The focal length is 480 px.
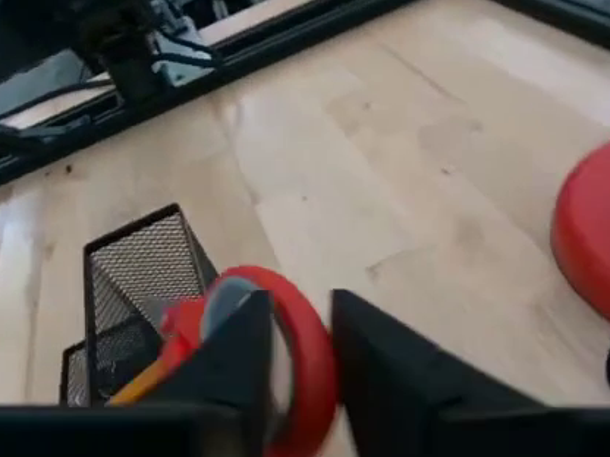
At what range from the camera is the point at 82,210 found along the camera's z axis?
419 millimetres

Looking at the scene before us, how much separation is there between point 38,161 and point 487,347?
46.9cm

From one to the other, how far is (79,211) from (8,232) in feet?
0.260

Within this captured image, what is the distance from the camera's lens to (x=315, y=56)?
0.501 metres

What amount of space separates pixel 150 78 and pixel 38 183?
162 mm

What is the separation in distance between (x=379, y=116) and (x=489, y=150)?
96 mm

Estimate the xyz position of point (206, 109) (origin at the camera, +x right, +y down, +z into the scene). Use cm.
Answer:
(-10.5, -12.5, 48.7)

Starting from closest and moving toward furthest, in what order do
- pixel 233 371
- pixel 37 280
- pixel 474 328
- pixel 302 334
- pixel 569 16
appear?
pixel 233 371
pixel 302 334
pixel 474 328
pixel 37 280
pixel 569 16

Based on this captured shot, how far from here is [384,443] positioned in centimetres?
7.3

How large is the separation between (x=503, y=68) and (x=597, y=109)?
8.6 centimetres

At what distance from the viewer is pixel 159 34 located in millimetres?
496

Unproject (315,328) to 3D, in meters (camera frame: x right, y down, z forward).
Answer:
(0.002, 0.021, 0.099)

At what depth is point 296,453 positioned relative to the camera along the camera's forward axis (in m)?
0.093

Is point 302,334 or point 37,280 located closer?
point 302,334

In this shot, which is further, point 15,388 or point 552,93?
point 552,93

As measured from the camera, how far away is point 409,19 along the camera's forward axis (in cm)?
50.5

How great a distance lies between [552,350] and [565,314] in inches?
0.90

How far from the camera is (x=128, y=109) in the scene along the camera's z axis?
0.494m

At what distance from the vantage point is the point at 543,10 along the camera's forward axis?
438 millimetres

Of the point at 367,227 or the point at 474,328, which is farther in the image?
the point at 367,227

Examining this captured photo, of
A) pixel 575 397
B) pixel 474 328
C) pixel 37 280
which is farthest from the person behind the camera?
pixel 37 280

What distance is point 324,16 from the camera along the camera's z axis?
1.707 ft

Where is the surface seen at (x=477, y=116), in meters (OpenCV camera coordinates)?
(0.130, -0.086, 0.376)
